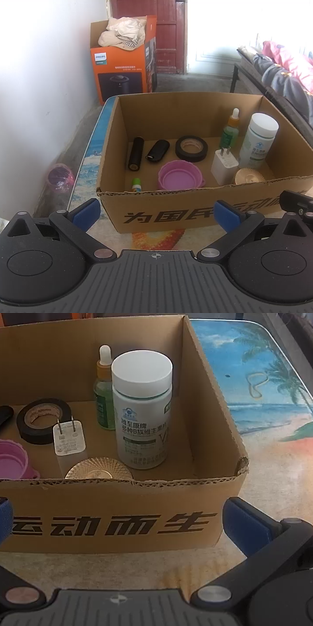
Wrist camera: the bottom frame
Input: the white pill bottle located at 143,408 broader than 10 centimetres
Output: No.
Input: Give me a length estimate for the white pill bottle located at 143,408. A rough figure will do. Say it as you would aloud.
Output: Eleven centimetres.
Input: Find the real distance, not the image one, between the bench located at 280,403 and the white pill bottle located at 143,408. A rough figure will do. Say it as you would aloud.
Output: Twenty-two centimetres.
Input: How far does the camera sit from the white pill bottle located at 143,408? A rough figure will do. Say it as you would aloud.
Output: Twenty-seven centimetres.
